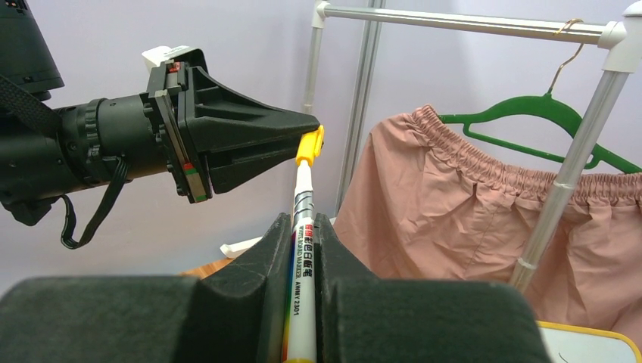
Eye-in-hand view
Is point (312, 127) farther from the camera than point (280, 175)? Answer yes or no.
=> No.
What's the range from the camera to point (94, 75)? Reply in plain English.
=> Estimated at 20.2in.
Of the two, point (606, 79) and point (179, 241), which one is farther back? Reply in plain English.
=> Point (179, 241), by depth.
